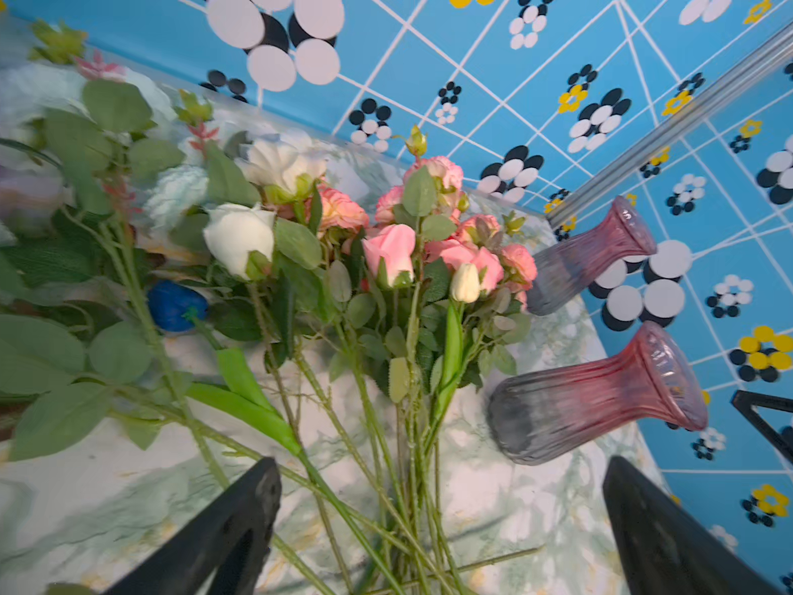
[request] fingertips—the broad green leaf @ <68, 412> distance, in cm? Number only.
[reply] 22.5
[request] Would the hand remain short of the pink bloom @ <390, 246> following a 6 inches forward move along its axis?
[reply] yes
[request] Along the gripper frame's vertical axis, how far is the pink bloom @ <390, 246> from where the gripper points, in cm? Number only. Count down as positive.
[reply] +3.2
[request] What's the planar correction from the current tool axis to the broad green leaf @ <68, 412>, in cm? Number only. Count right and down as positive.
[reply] [-20.5, +5.7]
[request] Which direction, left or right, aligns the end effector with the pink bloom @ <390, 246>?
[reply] left
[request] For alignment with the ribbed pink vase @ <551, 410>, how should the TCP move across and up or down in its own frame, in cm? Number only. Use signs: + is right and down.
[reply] [+13.8, +21.6]
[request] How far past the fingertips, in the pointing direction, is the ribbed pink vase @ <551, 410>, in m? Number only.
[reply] 0.231
